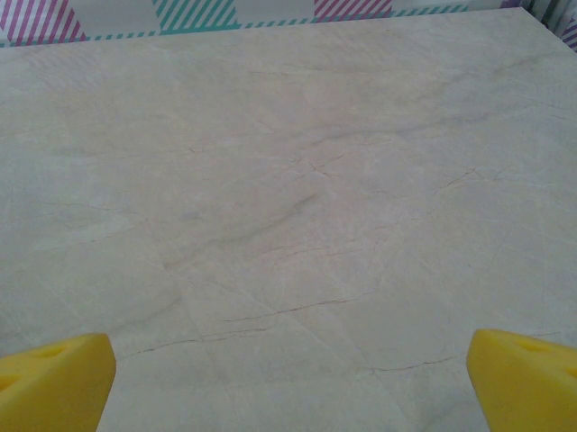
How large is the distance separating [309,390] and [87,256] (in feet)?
0.454

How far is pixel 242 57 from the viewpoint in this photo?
330 millimetres

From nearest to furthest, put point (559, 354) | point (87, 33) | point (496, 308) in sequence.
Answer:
point (559, 354) < point (496, 308) < point (87, 33)

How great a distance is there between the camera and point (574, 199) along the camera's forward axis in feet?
0.665

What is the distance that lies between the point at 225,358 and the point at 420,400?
0.083 meters

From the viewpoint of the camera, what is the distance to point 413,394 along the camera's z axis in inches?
5.62

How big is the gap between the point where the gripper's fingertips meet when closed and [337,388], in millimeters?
67

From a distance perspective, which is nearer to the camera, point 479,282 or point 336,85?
point 479,282

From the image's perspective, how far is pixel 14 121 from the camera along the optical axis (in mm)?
282

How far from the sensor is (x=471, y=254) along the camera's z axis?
0.183m

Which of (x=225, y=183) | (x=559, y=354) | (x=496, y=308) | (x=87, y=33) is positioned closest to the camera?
(x=559, y=354)

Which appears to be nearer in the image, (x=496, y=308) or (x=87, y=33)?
(x=496, y=308)

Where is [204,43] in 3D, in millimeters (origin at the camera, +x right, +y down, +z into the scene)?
(-80, -175, 353)

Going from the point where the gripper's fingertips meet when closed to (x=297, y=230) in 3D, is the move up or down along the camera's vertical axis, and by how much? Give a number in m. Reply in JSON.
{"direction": "up", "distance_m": 0.027}

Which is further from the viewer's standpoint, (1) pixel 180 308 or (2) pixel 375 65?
(2) pixel 375 65

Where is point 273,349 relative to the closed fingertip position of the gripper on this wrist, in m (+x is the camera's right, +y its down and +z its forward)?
(-0.006, 0.024, 0.064)

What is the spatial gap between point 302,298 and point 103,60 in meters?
0.316

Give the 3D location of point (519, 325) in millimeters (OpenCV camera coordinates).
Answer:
(106, 49, 158)

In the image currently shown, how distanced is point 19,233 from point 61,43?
264mm

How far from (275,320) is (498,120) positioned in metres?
0.215

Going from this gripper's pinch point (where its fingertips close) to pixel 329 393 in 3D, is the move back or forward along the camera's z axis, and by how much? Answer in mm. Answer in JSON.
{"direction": "forward", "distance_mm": 52}

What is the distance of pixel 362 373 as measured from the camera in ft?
0.489

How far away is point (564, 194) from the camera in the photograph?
20.5cm

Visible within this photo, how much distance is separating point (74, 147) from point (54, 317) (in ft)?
0.453

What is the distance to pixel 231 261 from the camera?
188 mm

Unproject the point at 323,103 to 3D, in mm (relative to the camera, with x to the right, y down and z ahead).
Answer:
(30, -88, 275)

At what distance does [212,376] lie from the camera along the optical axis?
15.1 cm
